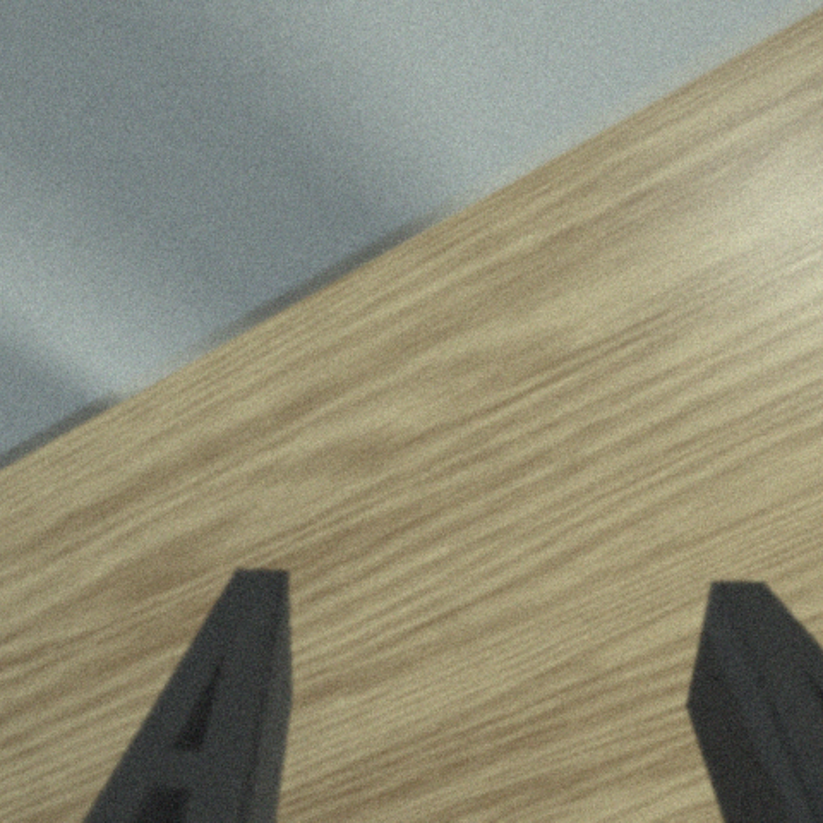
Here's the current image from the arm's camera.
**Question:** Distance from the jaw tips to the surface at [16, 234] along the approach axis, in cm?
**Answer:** That'd be 0.8 cm.

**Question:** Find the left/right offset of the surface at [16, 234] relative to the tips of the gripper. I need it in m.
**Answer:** It's 0.041 m left.

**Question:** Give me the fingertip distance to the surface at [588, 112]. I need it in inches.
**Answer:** About 1.9 in.

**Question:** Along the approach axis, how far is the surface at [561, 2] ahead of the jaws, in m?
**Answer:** About 0.007 m.

